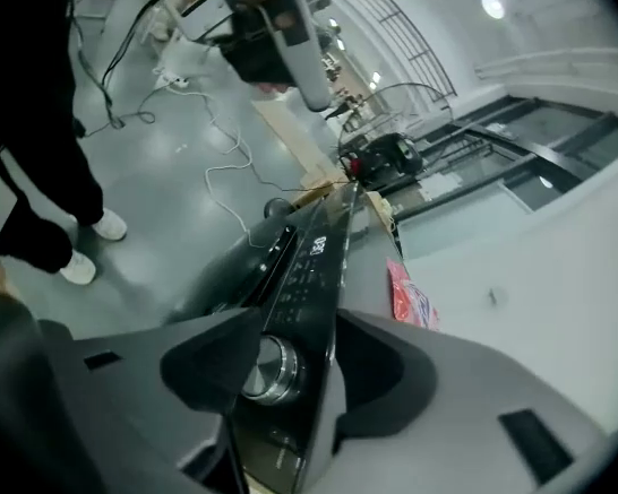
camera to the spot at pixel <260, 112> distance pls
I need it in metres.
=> 1.655m.
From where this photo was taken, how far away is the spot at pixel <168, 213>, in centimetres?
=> 75.6cm.
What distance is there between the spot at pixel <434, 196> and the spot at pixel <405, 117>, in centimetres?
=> 369.9cm.
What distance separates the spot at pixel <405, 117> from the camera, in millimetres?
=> 3578mm.
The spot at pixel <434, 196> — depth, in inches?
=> 67.5in.
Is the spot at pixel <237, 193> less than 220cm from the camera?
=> Yes.
